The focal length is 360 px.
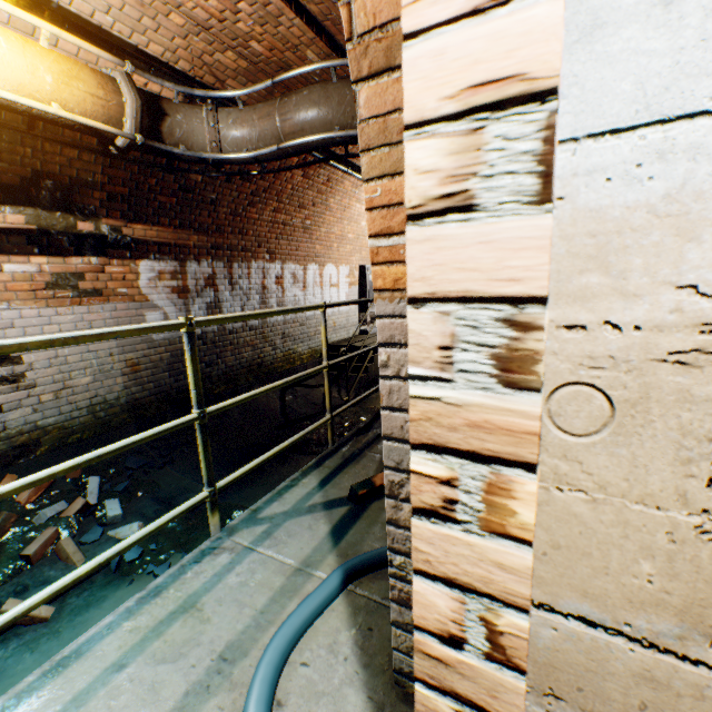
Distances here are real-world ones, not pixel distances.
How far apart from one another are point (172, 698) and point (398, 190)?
180 centimetres

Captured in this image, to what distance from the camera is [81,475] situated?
13.0ft

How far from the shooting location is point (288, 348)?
7.50m

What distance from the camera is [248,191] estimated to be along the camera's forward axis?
5730mm

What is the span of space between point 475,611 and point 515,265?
0.53 meters

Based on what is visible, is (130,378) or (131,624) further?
(130,378)

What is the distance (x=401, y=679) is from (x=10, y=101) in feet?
11.7

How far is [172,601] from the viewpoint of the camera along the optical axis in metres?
1.62

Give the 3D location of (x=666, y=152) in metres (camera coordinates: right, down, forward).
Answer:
(0.50, -0.33, 0.58)

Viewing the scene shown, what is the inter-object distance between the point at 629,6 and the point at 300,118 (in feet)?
9.52

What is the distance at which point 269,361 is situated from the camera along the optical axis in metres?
7.02

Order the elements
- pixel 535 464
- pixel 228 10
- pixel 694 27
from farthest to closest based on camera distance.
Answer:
pixel 228 10 → pixel 694 27 → pixel 535 464

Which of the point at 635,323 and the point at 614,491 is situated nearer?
the point at 635,323

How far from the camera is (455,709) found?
61 cm

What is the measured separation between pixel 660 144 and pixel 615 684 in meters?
1.08

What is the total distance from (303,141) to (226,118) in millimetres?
848

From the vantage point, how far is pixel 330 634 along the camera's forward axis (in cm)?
143

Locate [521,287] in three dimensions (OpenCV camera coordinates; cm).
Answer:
(20, -8, 44)

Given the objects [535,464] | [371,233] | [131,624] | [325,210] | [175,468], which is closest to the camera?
[535,464]

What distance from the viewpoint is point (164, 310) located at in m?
5.04

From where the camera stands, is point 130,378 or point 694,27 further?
point 130,378

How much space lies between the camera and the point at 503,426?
483mm

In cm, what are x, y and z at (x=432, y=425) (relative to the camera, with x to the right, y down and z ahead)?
(11, 10, 53)
